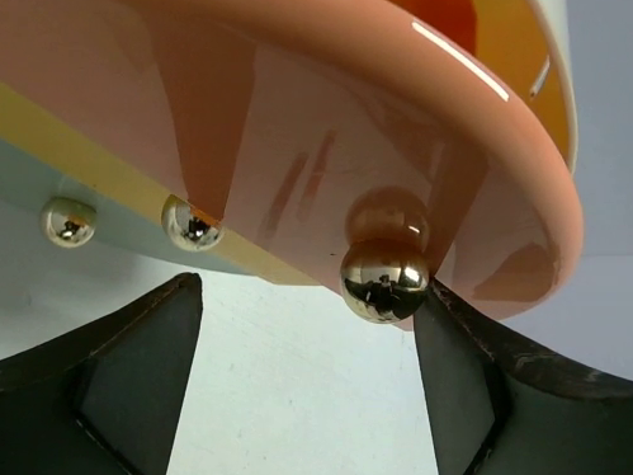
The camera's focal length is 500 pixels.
Prompt: How far apart, point to point, are the spot at [192, 410] and the spot at [64, 250]?
[A] 288 millimetres
[B] 146 millimetres
[C] 405 millimetres
[D] 205 millimetres
Response: [B]

Prompt: Of the two, the spot at [64, 250] and the spot at [373, 192], which one is farther back?
[A] the spot at [373, 192]
[B] the spot at [64, 250]
Response: [B]

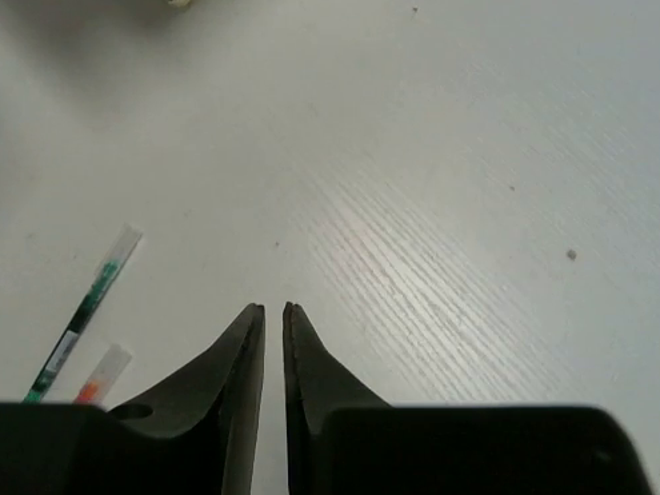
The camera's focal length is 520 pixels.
Prompt: How far apart, point to point, are the spot at [251, 22] and the spot at [626, 315]?
[A] 157 millimetres
[B] 74 millimetres
[C] 333 millimetres
[D] 35 millimetres
Response: [C]

Prompt: Of the two, the spot at [251, 22] and the spot at [278, 278], which one is farther back?
[A] the spot at [251, 22]
[B] the spot at [278, 278]
Response: [A]

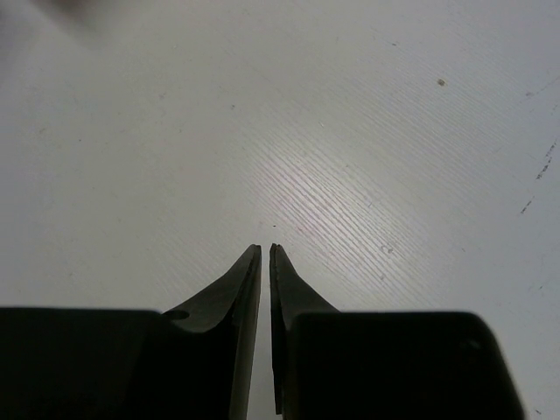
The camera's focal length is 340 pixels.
Prompt: How far apart, point to point, are the spot at [12, 162] and the spot at [467, 203]?
[A] 797 millimetres
[B] 415 millimetres
[C] 1530 millimetres
Response: [B]

Prompt: Of the two, the spot at [467, 203] and the spot at [12, 162], which one is farther back?
[A] the spot at [467, 203]
[B] the spot at [12, 162]
Response: [B]

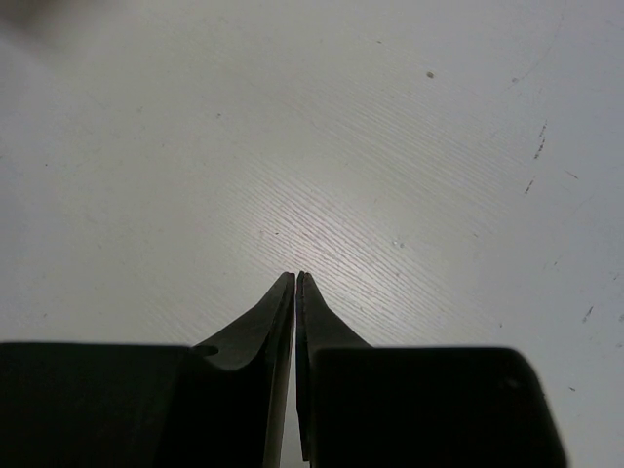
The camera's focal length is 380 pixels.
Prompt: How far apart, point to point, are the spot at [148, 211] and the spot at [277, 332]?
[A] 157 millimetres
[B] 63 millimetres
[C] 250 millimetres
[D] 99 millimetres
Response: [C]

Prompt: Of the two, the spot at [184, 73] and the spot at [277, 332], which one is farther back?
[A] the spot at [277, 332]
[B] the spot at [184, 73]
Response: [B]

